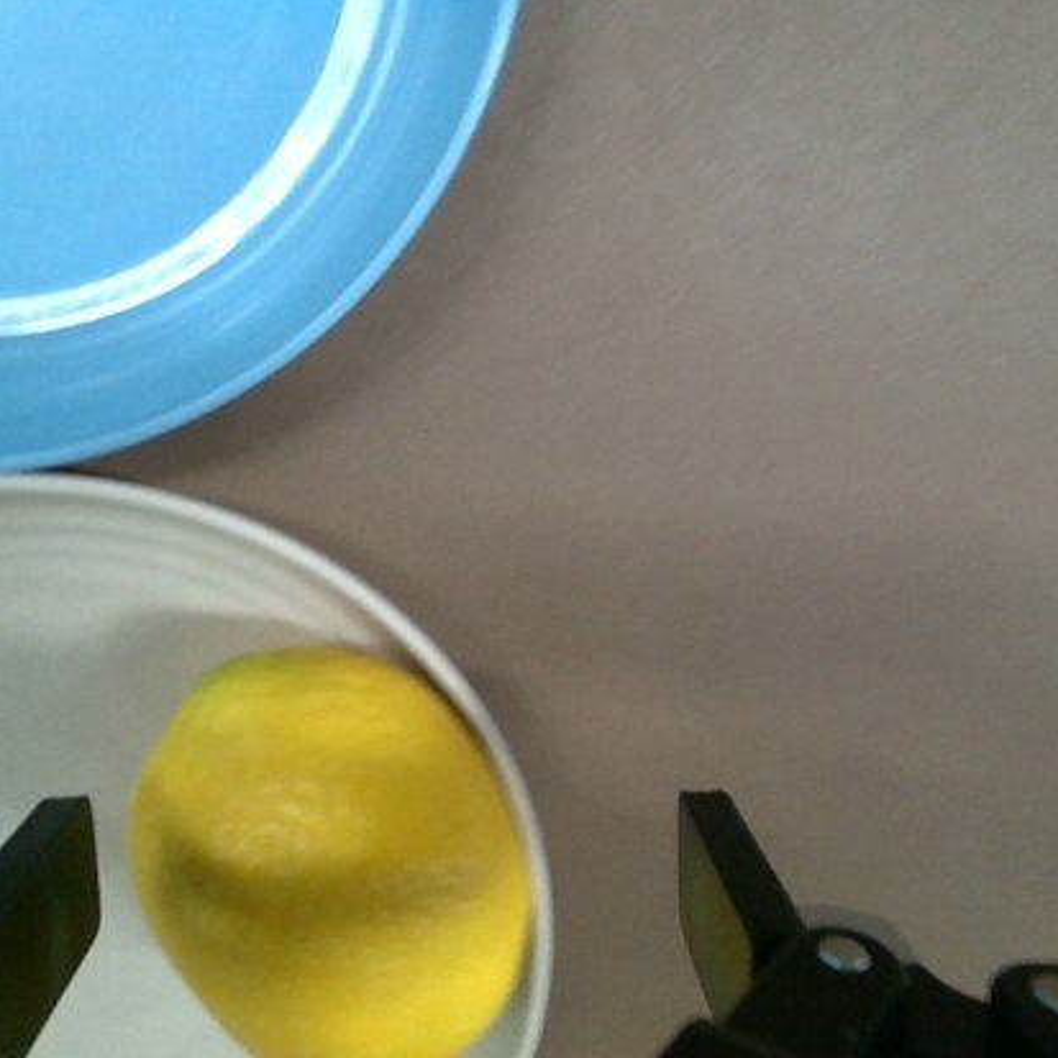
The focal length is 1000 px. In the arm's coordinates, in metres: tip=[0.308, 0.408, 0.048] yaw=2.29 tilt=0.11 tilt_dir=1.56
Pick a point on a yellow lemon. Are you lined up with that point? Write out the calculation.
Yellow lemon: pixel (331, 867)
Where the gripper would land: (387, 773)
Offset right in the image ≈ -0.010 m
Offset up in the image ≈ -0.013 m
Image right, in the arm's axes = (cos(yaw), sin(yaw)) = (cos(2.29), sin(2.29)) = (-0.659, 0.752)
Image up, in the arm's axes = (-sin(yaw), cos(yaw)) = (-0.752, -0.659)
Move = offset right * image right + offset up * image up = -0.010 * (-0.659, 0.752) + (-0.013) * (-0.752, -0.659) = (0.016, 0.001) m
Goal = tip + move = (0.308, 0.408) + (0.016, 0.001) = (0.324, 0.409) m
Distance to move = sqrt(0.016^2 + 0.001^2) = 0.016 m
Lined up (within 0.02 m)? 0.016 < 0.02, so yes
